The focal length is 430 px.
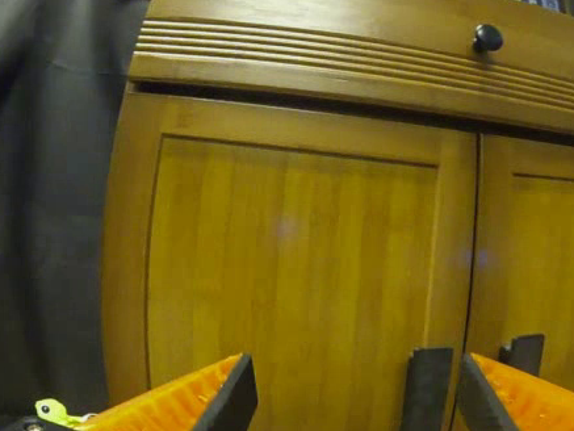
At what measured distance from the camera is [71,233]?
663 millimetres

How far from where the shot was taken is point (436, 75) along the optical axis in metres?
0.291

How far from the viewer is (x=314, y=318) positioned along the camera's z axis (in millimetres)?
289

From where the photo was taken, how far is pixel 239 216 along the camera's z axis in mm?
287

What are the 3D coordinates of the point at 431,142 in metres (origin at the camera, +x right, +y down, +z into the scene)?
(0.107, -0.061, 0.296)

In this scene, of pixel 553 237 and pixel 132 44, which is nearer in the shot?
pixel 553 237

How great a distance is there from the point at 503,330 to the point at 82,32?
0.825m

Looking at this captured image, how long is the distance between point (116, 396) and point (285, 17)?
1.148 feet

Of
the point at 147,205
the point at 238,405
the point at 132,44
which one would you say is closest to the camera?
the point at 238,405

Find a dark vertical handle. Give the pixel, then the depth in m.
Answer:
[426,410], 0.256 m

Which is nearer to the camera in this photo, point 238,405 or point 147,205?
point 238,405

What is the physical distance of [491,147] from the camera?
298 millimetres

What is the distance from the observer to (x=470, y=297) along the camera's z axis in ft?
0.974

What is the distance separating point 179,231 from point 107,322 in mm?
93

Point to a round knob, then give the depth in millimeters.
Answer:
(487, 38), 276 millimeters

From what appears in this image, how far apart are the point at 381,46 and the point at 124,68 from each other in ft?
1.790

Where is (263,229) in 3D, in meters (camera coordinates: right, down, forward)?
(-0.016, 0.011, 0.287)

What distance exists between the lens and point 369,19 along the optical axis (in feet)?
0.966

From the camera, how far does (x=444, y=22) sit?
29.8cm
